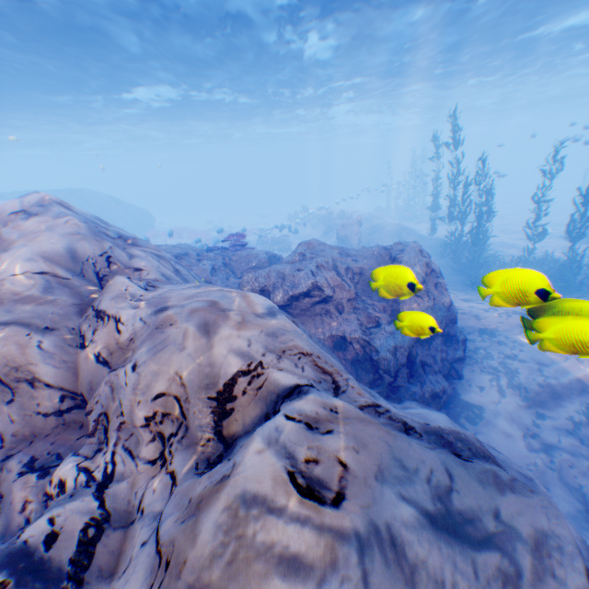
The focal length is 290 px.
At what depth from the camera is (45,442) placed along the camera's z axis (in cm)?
325

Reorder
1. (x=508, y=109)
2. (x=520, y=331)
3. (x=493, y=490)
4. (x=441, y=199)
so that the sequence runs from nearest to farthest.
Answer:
1. (x=493, y=490)
2. (x=520, y=331)
3. (x=508, y=109)
4. (x=441, y=199)

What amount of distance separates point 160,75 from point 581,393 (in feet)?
86.0

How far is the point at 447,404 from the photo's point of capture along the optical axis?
680cm

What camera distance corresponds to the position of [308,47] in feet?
56.3

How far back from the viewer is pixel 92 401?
3.03 metres

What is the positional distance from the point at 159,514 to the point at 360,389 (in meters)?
1.86

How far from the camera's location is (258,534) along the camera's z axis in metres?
1.32

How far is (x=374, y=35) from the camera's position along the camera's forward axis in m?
16.4

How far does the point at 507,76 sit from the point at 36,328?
3748 cm

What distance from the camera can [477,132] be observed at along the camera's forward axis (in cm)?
6756

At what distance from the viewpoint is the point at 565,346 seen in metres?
2.81

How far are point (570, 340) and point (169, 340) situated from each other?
12.4 ft

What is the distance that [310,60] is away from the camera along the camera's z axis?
19047mm

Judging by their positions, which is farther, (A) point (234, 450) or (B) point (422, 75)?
(B) point (422, 75)

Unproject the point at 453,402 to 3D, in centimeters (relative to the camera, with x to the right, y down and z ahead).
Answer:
(367, 250, 682)

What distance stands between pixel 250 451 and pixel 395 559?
83 centimetres

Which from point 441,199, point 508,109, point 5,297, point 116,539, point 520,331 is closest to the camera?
point 116,539

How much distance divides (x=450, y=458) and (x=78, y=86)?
28545 millimetres

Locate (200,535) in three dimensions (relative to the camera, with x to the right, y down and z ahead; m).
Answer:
(-0.43, 1.09, 1.34)

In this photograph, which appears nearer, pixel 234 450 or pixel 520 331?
pixel 234 450

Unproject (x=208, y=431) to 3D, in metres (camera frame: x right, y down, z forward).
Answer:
(-0.71, 1.13, 2.43)

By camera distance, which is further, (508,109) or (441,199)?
(441,199)
